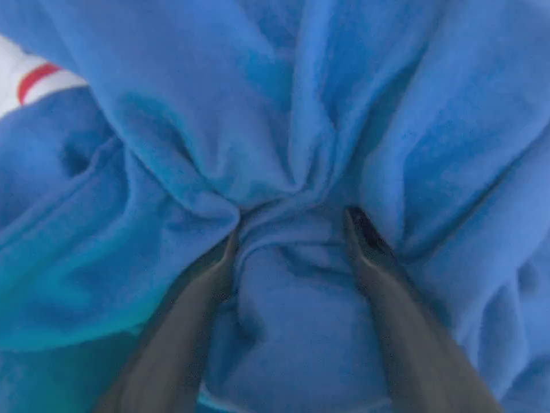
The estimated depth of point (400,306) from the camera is 7cm.
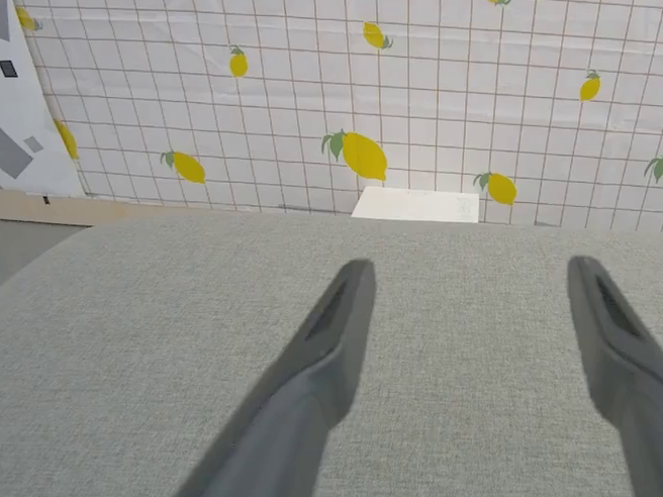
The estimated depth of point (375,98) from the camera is 84cm.
